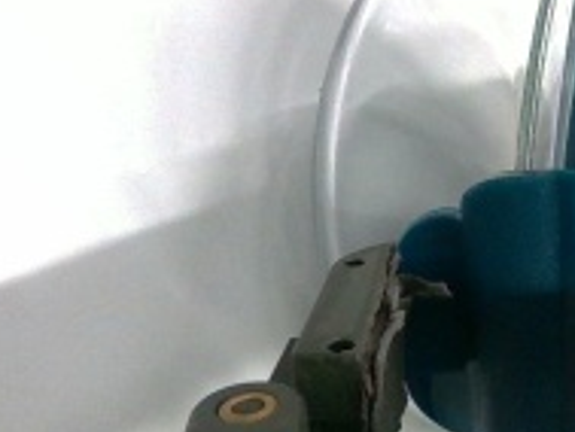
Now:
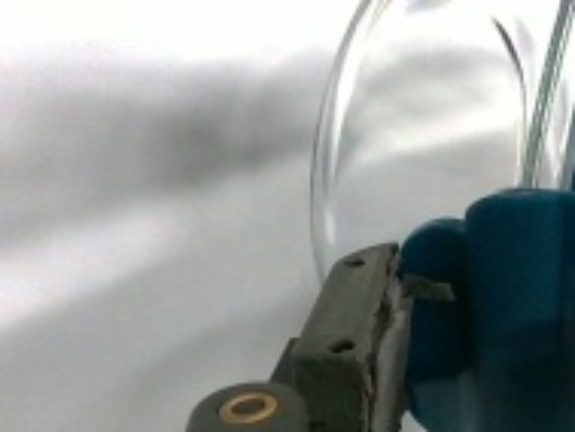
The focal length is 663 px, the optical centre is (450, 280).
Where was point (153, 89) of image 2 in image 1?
out of view
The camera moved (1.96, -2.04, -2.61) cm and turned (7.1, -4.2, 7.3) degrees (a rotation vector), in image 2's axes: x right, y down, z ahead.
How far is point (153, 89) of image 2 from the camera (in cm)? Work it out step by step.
Same point in image 1: out of view, so can't triangulate
Depth ≈ 19.6 cm
